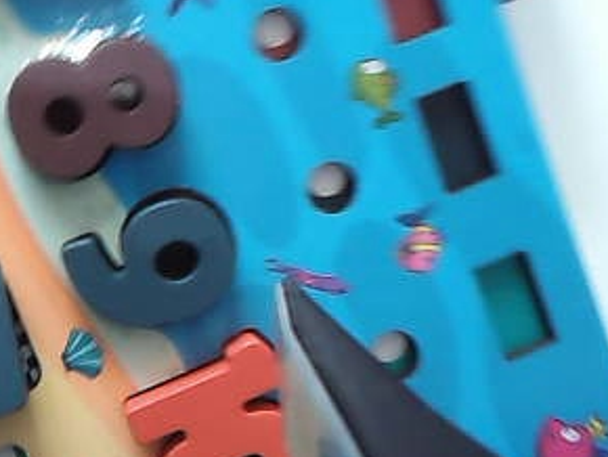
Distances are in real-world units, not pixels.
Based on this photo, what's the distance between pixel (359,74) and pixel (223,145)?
About 3.9 cm
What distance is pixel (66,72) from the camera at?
About 21.8 cm
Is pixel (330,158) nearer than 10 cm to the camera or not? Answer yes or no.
No
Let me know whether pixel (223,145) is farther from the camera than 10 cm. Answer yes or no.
Yes
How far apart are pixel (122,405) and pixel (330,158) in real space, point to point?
About 8.2 cm
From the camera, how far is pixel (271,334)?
About 24.6 cm
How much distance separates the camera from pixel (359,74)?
About 24.0 cm
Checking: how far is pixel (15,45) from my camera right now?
About 22.1 cm
